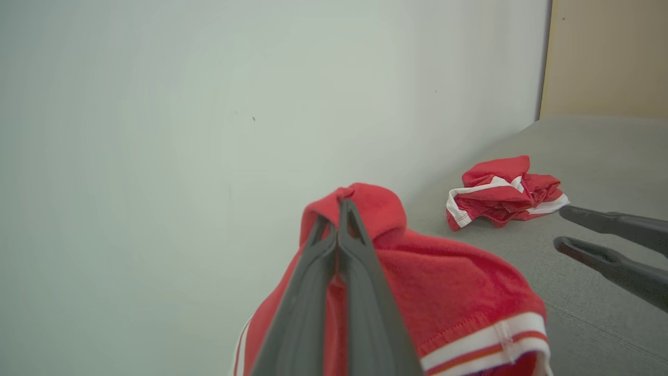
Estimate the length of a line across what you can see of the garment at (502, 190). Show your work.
Actual size ≈ 12.2 cm
Endpoints: (495, 159), (510, 220)
Size in the image = √((510 − 495)² + (220 − 159)²) = 63 px
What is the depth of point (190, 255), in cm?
45.1
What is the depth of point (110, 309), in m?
0.391
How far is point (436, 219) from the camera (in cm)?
51.4
